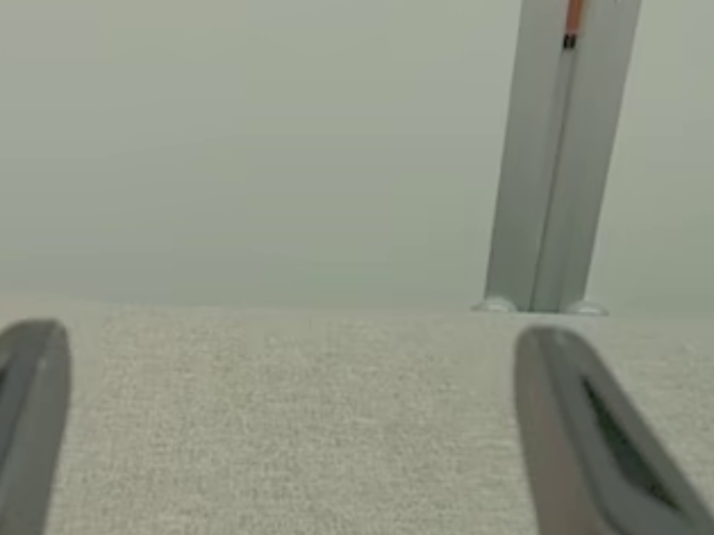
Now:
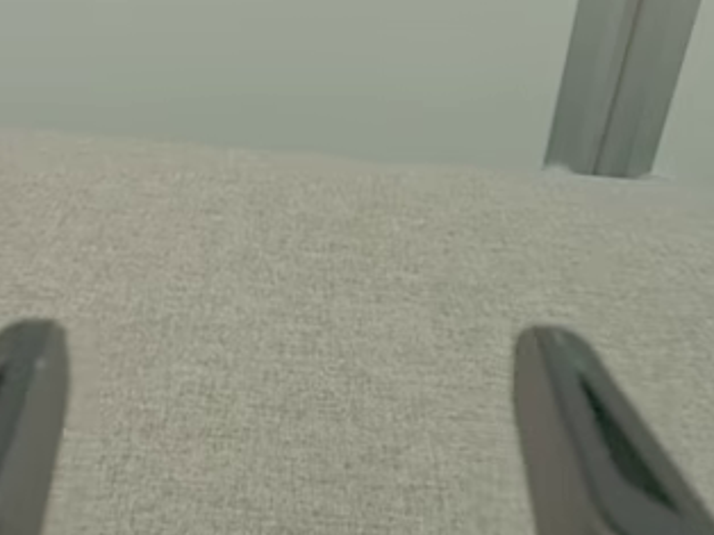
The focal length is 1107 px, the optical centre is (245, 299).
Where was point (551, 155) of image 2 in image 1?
[489, 292]
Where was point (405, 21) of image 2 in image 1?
[346, 172]
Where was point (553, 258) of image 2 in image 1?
[491, 395]
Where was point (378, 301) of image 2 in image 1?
[337, 445]
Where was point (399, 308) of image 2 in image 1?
[356, 450]
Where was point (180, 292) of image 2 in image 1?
[160, 447]
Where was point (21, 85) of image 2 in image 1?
out of view
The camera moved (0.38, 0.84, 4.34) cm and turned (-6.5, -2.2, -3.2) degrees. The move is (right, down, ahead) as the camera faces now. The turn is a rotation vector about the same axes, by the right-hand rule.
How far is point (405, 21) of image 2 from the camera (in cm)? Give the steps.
In image 1: (346, 172)
Lens distortion: small
Corrected for the turn = (346, 172) rotated by (6.5, 2.2, 3.2) degrees = (402, 49)
Shift in y = 49 - 21 = 28 px
Pixels from centre = 49 - 299 = -250 px
Depth = (focal length * move down - pixels from centre * move ahead) / shift = (1107 * 0.84 - (-250) * 4.34) / 28 = (929.88 - (-1085)) / 28 = 2014.88 / 28 = 72.0 cm
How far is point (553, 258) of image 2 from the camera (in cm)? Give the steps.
In image 1: (491, 395)
Lens distortion: small
Corrected for the turn = (491, 395) rotated by (6.5, 2.2, 3.2) degrees = (533, 284)
Shift in y = 284 - 258 = 26 px
Pixels from centre = 284 - 299 = -15 px
Depth = (focal length * move down - pixels from centre * move ahead) / shift = (1107 * 0.84 - (-15) * 4.34) / 26 = (929.88 - (-65.1)) / 26 = 994.98 / 26 = 38.3 cm
